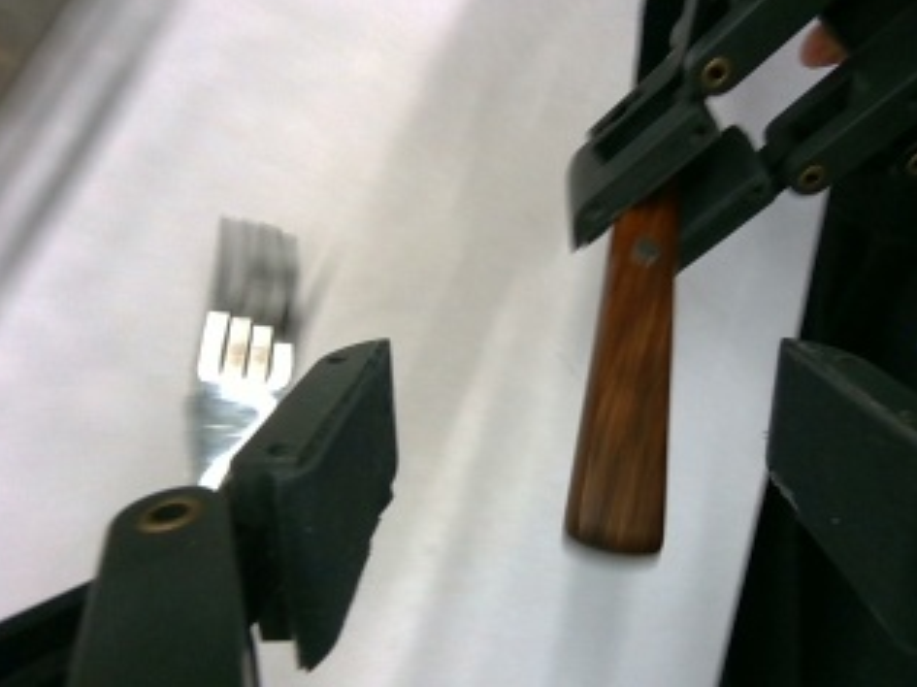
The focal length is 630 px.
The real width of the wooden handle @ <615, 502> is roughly 1.4 cm.
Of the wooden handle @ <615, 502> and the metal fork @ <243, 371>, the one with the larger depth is the metal fork.
